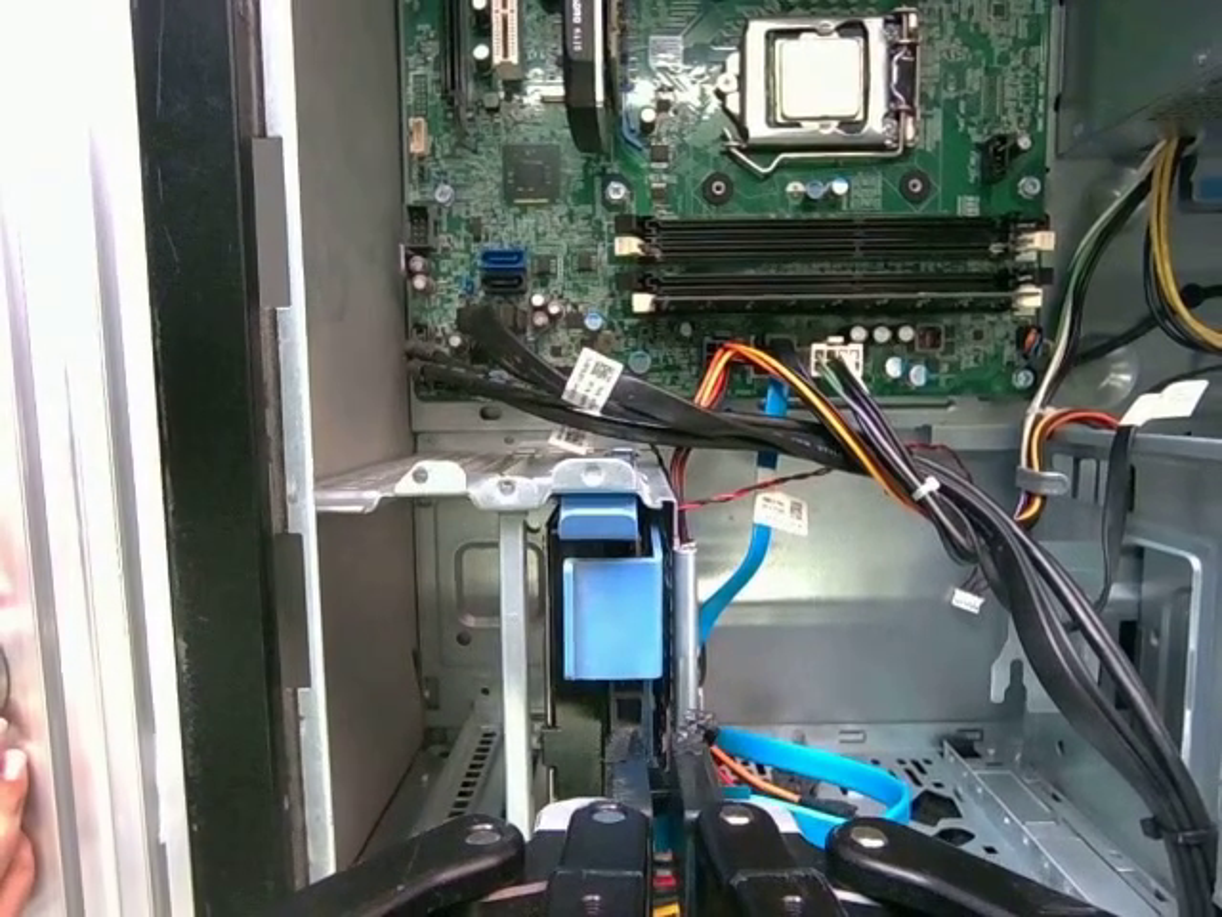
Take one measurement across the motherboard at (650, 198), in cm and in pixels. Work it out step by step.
Physical size ≈ 24.2 cm
Endpoints: (407, 198), (1043, 198)
Apparent size = 1043 - 407 = 636 px
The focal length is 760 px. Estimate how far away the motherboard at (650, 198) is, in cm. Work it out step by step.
Depth = focal length * physical size / apparent size = 760 * 24.2 / 636 = 28.9 cm
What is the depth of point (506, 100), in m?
0.285
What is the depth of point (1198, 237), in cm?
29.5
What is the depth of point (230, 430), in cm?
14.1
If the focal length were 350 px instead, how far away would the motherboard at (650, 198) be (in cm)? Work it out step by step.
Depth = focal length * physical size / apparent size = 350 * 24.2 / 636 = 13.3 cm
